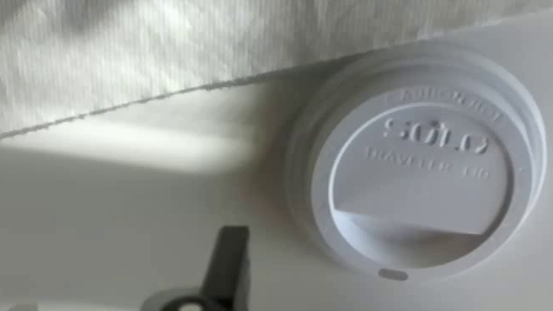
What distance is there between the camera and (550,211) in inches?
8.99

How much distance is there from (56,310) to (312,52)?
153 mm

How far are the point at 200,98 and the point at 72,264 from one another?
9.0 centimetres

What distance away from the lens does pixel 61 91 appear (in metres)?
0.222

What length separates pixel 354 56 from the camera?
20.9 centimetres

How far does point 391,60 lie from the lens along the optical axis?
0.206 metres

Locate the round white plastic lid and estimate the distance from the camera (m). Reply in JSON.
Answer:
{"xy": [418, 168], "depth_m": 0.204}

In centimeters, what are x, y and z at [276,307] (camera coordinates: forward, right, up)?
(25.3, 0.0, -6.3)

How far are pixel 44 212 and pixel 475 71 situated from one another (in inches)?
6.61

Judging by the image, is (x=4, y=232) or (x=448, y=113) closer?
(x=448, y=113)

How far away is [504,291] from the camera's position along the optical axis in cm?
24.3

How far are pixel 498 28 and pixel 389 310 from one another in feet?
0.389

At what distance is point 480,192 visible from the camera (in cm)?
20.6

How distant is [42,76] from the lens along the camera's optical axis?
8.70 inches

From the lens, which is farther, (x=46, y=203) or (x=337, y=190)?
(x=46, y=203)

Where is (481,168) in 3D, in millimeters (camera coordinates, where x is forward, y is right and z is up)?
(202, 68, -4)

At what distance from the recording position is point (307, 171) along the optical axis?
0.699ft

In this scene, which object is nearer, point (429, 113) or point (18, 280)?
point (429, 113)
